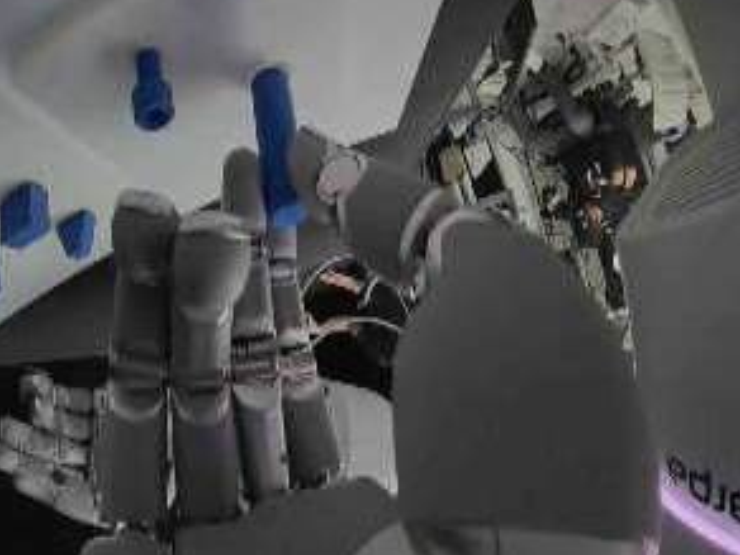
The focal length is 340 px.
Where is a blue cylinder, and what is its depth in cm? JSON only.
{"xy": [153, 95], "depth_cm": 8.7}
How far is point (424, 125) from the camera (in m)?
0.27
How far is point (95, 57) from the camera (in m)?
0.08
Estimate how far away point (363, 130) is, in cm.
22.7
